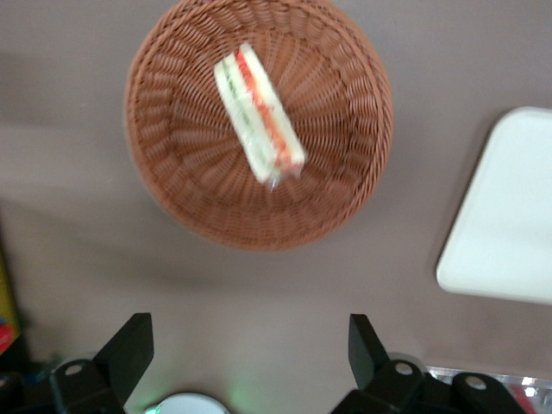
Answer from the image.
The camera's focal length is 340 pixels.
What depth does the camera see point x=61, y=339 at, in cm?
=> 57.9 centimeters
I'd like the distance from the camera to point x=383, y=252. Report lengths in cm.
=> 48.7 centimeters
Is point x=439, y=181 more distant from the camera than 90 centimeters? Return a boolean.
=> false
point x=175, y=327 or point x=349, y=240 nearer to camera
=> point x=349, y=240
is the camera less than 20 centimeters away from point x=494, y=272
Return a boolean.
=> false
